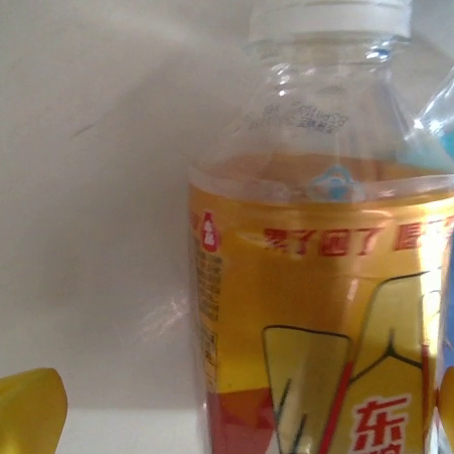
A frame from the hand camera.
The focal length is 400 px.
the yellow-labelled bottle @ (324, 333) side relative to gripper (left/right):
right
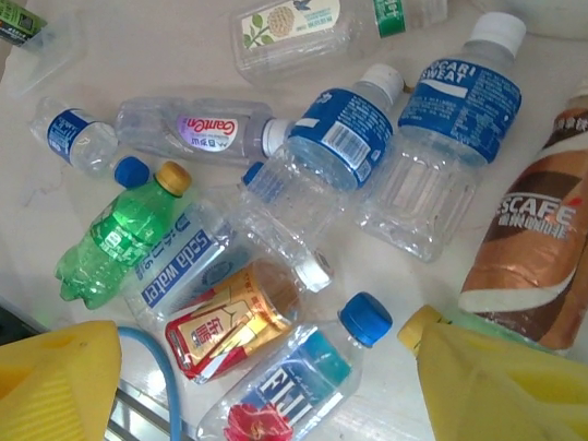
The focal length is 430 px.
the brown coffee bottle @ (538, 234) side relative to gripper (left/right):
right
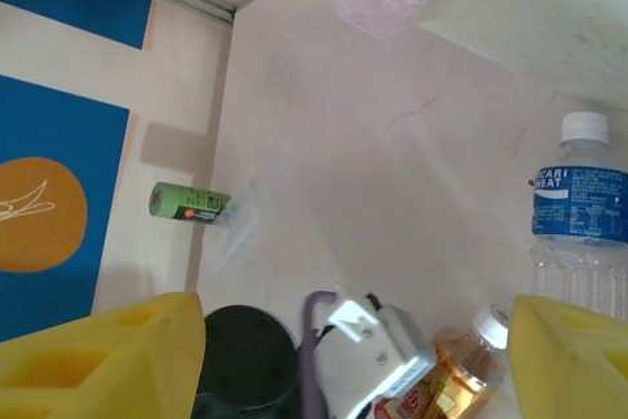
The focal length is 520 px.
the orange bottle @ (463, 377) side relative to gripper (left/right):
right
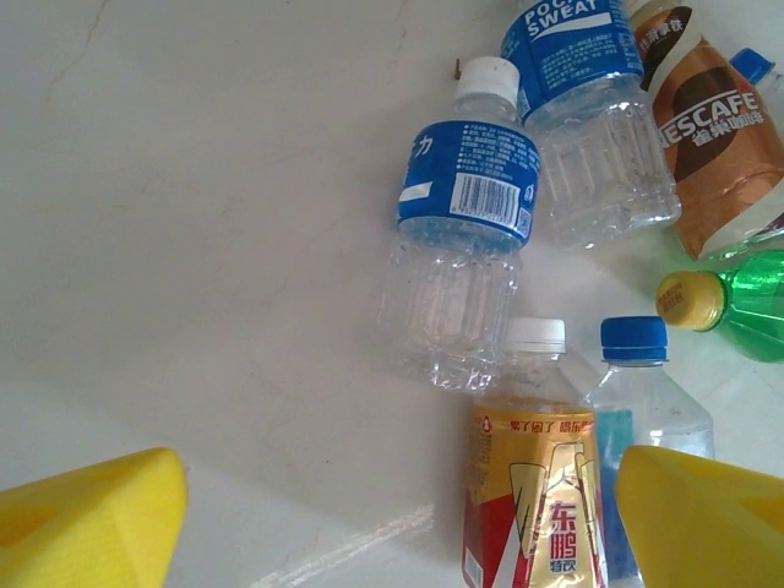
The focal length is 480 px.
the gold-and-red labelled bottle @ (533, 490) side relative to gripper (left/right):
right
